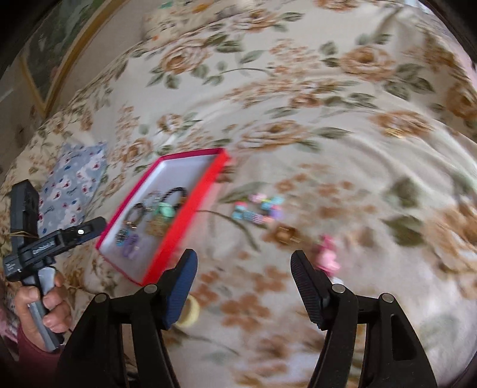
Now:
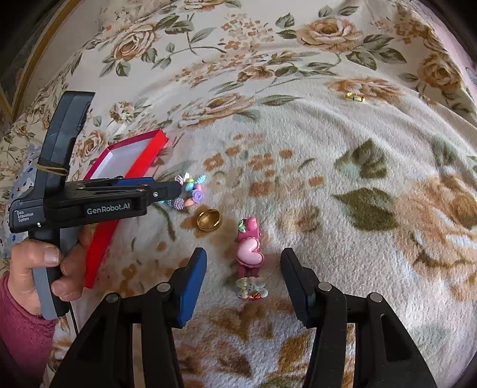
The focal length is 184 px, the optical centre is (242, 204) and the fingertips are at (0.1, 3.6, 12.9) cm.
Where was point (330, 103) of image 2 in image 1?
[375, 139]
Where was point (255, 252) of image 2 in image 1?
[333, 261]
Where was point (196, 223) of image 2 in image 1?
[275, 236]
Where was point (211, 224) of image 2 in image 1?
[289, 238]
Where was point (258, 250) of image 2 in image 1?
[335, 259]
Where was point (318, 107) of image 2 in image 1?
[367, 143]
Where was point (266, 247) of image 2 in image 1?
[338, 257]
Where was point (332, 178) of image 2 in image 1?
[380, 207]
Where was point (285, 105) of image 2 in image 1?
[340, 139]
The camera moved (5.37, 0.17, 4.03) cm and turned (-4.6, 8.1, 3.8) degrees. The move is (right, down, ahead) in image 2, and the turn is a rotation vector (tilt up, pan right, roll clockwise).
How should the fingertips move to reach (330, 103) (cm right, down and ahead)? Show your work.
Same point in image 1: (375, 139)
Lens distortion: significant, but it mostly cancels in the depth
Without the rotation = (375, 139) rotated by (4.6, -8.1, -3.8) degrees = (338, 121)
Parallax in y = 121 − 103 = 18 px
Pixels from centre = 121 − 204 = -83 px
Depth = (focal length × move down − pixels from centre × move ahead) / parallax = (184 × 0.17 − (-83) × 4.03) / 18 = (31.28 − (-334.49)) / 18 = 365.77 / 18 = 20.3 cm
Right of the camera ≈ 12.1 cm
Down from the camera ≈ -13.8 cm
From the fingertips = (right, down, depth) − fingertips = (12.1, -13.8, 20.3) − (0.1, 3.6, 12.9) = (12.0, -17.4, 7.4) cm
Between the fingers? no
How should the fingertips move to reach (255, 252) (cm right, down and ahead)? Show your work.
Same point in image 1: (333, 261)
Lens distortion: too large to triangulate
Estimated depth ≈ 12.0 cm
Right of the camera = (x − centre x) × depth / focal length = (255 − 242) × 12.0 / 184 = 0.8 cm
Down from the camera = (y − centre y) × depth / focal length = (252 − 204) × 12.0 / 184 = 3.1 cm
From the fingertips = (right, down, depth) − fingertips = (0.8, 3.1, 12.0) − (0.1, 3.6, 12.9) = (0.7, -0.5, -0.9) cm
Between the fingers? yes
